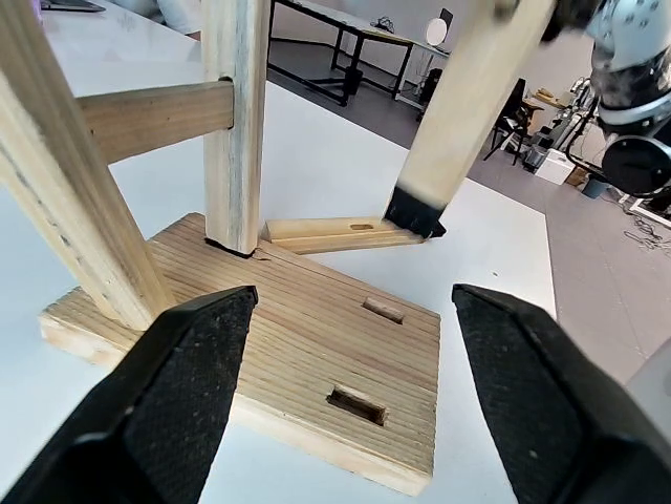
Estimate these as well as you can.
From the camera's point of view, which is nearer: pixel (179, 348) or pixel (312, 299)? Pixel (179, 348).
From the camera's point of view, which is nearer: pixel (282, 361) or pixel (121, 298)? Pixel (121, 298).
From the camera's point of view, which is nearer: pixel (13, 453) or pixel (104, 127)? Pixel (104, 127).
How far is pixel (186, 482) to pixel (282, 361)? 0.144 m.
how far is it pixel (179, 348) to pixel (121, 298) 0.127 m.
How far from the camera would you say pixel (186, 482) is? 0.063 m.
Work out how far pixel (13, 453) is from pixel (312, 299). 0.185 m.
